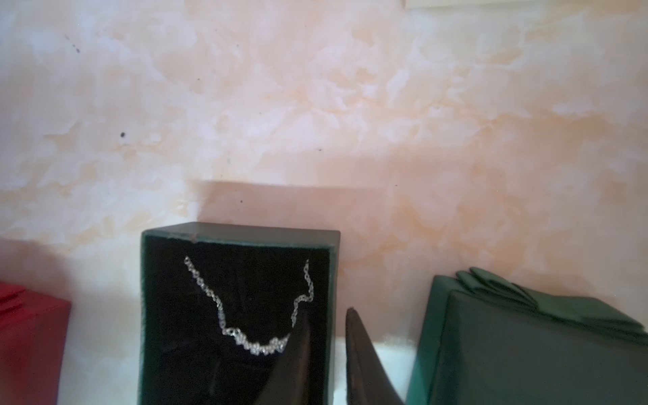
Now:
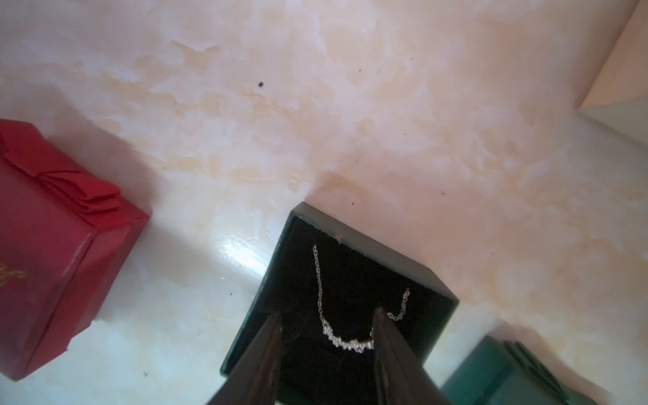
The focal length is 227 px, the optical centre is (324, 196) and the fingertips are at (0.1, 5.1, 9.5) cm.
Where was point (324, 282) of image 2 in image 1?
[218, 291]
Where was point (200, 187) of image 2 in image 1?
[105, 252]
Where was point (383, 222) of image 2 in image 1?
[277, 206]
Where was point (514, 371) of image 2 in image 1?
[461, 302]
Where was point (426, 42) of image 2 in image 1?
[244, 25]
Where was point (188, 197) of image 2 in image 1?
[98, 267]
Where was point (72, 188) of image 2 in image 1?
out of view
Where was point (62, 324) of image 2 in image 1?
out of view
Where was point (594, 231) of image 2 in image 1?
[488, 111]
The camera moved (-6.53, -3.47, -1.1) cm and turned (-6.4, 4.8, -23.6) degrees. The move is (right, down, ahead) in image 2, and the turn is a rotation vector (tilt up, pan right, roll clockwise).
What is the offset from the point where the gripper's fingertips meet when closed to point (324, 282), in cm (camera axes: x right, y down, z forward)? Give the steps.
Match in image 1: (218, 291)
Lens distortion: small
Corrected for the turn = (218, 291) rotated by (6.4, -4.8, 23.6) degrees = (173, 213)
Shift in x = 173 − 324 = -151 px
Pixels from centre = 173 − 324 = -151 px
Depth = (focal length × move right − pixels from centre × move ahead) / shift = (227 × (-6.53) − (-151) × (-1.1)) / (-151) = (-1482.31 − 166.1) / (-151) = -1648.41 / (-151) = 10.9 cm
Right of the camera ≈ 0.0 cm
Down from the camera ≈ 3.9 cm
Offset = (right, down, depth) − fingertips = (0.0, 3.9, 10.9) − (0.1, 5.1, 9.5) = (-0.1, -1.2, 1.4) cm
Between the fingers? no
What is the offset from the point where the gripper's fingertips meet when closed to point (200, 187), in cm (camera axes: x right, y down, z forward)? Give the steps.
Match in image 1: (105, 252)
Lens distortion: small
Corrected for the turn = (105, 252) rotated by (6.4, -4.8, 23.6) degrees = (66, 126)
Shift in x = 66 − 200 = -134 px
Pixels from centre = 66 − 324 = -258 px
Depth = (focal length × move right − pixels from centre × move ahead) / shift = (227 × (-6.53) − (-258) × (-1.1)) / (-134) = (-1482.31 − 283.8) / (-134) = -1766.11 / (-134) = 13.2 cm
Right of the camera = (x − centre x) × depth / focal length = (200 − 324) × 13.2 / 227 = -7.2 cm
Down from the camera = (y − centre y) × depth / focal length = (187 − 196) × 13.2 / 227 = -0.5 cm
Offset = (right, down, depth) − fingertips = (-7.2, -0.5, 13.2) − (0.1, 5.1, 9.5) = (-7.3, -5.6, 3.7) cm
Between the fingers? no
